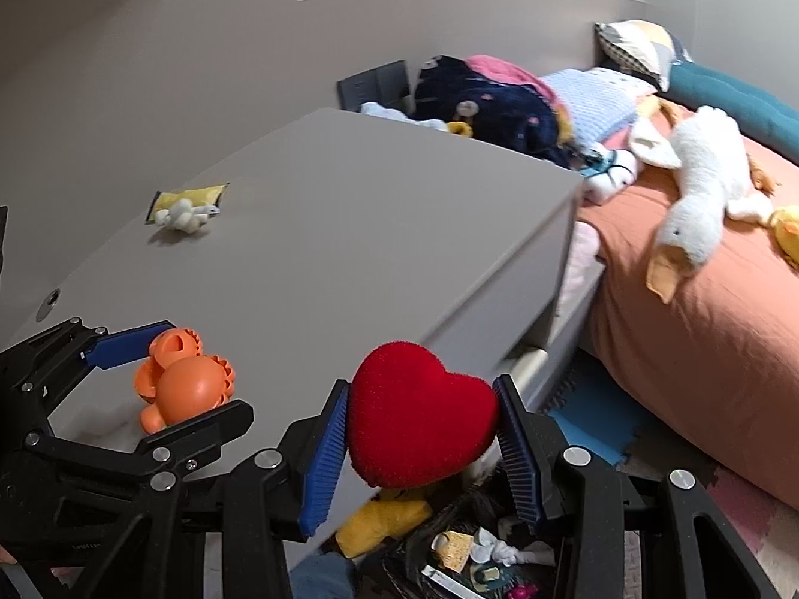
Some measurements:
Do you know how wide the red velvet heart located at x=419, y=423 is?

Roughly 0.045 metres.

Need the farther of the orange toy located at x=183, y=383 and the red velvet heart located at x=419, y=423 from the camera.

The orange toy.

